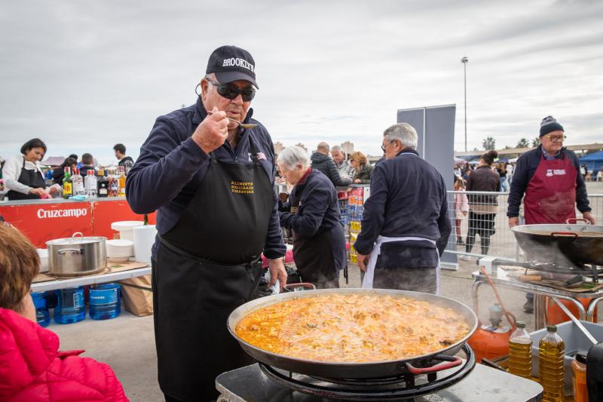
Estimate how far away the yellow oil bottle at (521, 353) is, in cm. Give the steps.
Opposite edges: (520, 321), (519, 376)
Actual size ~ 28.2 cm
Apparent size = sqrt((520 - 519)**2 + (376 - 321)**2) = 55 px
Focal length ~ 420 px
Distance = focal length * actual size / apparent size = 420 * 28.2 / 55 = 215.3 cm
